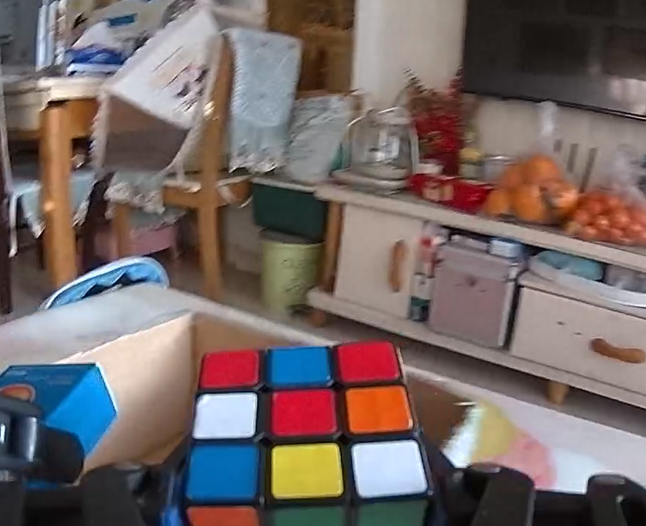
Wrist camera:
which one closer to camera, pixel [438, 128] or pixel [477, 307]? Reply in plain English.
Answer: It looks like pixel [477, 307] is nearer.
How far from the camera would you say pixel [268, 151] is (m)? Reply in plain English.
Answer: Depth: 1.68 metres.
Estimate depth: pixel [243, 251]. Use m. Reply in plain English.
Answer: 1.95 metres from the camera.
